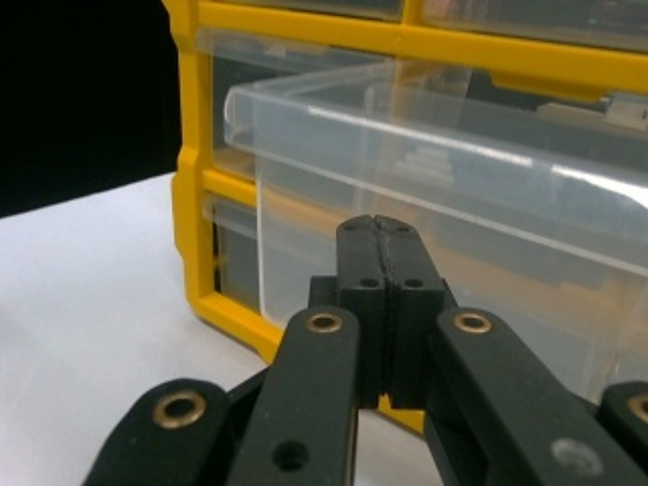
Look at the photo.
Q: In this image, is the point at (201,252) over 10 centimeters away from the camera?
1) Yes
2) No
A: 1
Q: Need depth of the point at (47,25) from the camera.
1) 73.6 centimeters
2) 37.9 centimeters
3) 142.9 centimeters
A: 1
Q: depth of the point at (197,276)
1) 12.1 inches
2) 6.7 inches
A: 1
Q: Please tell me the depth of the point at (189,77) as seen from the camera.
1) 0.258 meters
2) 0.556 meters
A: 1
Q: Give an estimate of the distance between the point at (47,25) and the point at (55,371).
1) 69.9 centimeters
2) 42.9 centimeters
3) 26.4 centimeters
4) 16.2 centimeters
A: 1
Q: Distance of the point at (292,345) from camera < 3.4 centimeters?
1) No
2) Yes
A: 1
